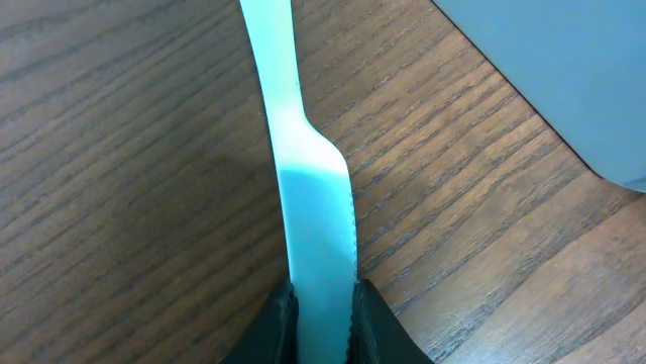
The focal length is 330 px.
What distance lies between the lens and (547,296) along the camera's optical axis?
99 mm

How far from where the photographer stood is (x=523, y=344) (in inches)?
3.82

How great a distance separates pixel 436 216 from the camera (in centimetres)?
10.5

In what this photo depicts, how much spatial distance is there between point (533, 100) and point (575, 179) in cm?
2.9

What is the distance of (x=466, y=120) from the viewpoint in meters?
0.111

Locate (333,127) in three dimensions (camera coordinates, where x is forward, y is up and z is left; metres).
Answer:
(0.111, 0.018, -0.003)

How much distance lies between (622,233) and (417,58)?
0.285ft

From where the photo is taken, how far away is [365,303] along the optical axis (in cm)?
7.6

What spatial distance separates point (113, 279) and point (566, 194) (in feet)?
0.484

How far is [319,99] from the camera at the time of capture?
113 millimetres

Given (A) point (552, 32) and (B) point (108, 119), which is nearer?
(A) point (552, 32)

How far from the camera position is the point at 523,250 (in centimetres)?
10.2

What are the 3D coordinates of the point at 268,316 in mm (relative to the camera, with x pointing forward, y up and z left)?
(70, -29, 12)

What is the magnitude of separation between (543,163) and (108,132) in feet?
0.483

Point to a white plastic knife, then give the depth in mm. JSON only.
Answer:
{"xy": [304, 182], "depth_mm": 103}

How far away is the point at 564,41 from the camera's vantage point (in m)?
0.090
